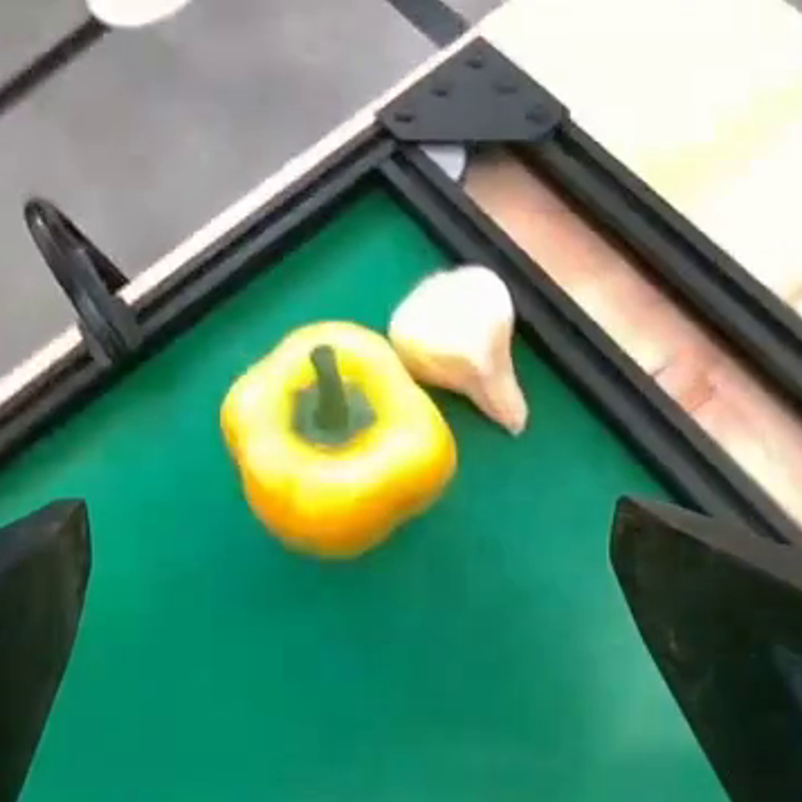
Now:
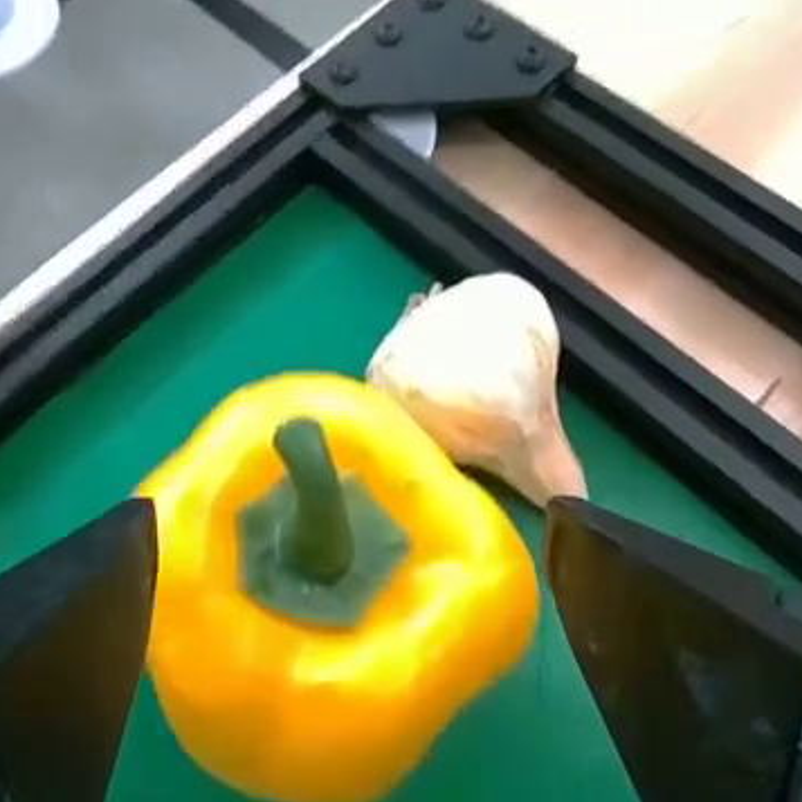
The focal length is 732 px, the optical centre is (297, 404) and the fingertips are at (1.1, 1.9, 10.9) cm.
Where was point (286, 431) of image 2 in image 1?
[316, 351]
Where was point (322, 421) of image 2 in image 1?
[336, 348]
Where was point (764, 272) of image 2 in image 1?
[675, 280]
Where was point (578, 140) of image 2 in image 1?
[563, 173]
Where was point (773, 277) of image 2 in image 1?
[680, 283]
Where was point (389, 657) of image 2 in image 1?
[359, 472]
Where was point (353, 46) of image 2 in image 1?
[415, 93]
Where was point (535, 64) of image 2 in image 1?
[540, 115]
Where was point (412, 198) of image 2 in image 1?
[440, 208]
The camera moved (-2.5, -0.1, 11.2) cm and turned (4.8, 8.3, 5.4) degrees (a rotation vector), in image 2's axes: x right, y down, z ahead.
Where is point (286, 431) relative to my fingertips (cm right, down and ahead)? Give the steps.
Same point in image 1: (316, 351)
Lens distortion: small
Corrected for the turn = (316, 351) rotated by (-4.8, -8.3, -5.4) degrees = (208, 416)
Parallax in x = 208 - 286 = -78 px
Pixels from centre = 208 - 297 = -89 px
Depth = (focal length · move right - pixels from centre · move ahead) / parallax = (732 · (-2.5) - (-89) · 11.2) / (-78) = (-1830 - (-996.8)) / (-78) = -833.2 / (-78) = 10.7 cm
Right of the camera = (x - centre x) · depth / focal length = (286 - 297) · 10.7 / 732 = -0.2 cm
Down from the camera = (y - centre y) · depth / focal length = (431 - 404) · 10.7 / 732 = 0.4 cm
From the fingertips = (right, down, depth) - fingertips = (-0.2, 0.4, 10.7) - (1.1, 1.9, 10.9) = (-1.3, -1.5, -0.2) cm
Between the fingers? maybe
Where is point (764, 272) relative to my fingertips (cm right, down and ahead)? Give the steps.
Same point in image 1: (675, 280)
Lens distortion: small
Corrected for the turn = (675, 280) rotated by (-4.8, -8.3, -5.4) degrees = (536, 320)
Parallax in x = 536 - 764 = -228 px
Pixels from centre = 536 - 297 = 239 px
Depth = (focal length · move right - pixels from centre · move ahead) / parallax = (732 · (-2.5) - 239 · 11.2) / (-228) = (-1830 - 2676.8) / (-228) = -4506.8 / (-228) = 19.8 cm
Right of the camera ≈ 12.8 cm
Down from the camera ≈ -3.6 cm
From the fingertips = (right, down, depth) - fingertips = (12.8, -3.6, 19.8) - (1.1, 1.9, 10.9) = (11.7, -5.5, 8.9) cm
Between the fingers? no
